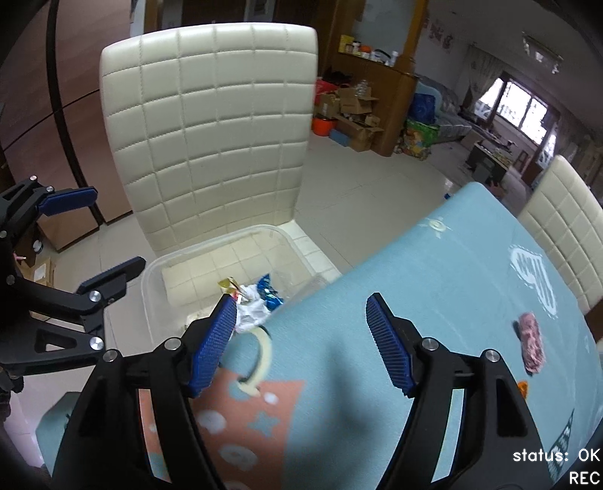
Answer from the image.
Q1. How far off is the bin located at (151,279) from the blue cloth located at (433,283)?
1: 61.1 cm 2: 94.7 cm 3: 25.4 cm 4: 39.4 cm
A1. 4

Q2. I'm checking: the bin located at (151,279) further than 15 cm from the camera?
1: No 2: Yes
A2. 2

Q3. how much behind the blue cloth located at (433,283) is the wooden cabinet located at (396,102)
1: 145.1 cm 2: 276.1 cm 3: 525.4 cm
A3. 1

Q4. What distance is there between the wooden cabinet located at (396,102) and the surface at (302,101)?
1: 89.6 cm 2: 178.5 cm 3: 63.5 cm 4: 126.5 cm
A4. 2

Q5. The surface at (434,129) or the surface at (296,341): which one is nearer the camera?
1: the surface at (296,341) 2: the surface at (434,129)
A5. 1

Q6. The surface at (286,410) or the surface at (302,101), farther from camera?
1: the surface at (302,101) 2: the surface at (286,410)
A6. 1

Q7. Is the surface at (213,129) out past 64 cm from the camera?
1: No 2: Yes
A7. 1

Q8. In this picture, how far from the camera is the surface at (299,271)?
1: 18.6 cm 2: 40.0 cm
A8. 2

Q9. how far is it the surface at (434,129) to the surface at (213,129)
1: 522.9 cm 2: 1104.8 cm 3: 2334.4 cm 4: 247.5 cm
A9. 4

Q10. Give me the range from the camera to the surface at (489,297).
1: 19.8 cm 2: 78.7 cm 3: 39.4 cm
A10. 1

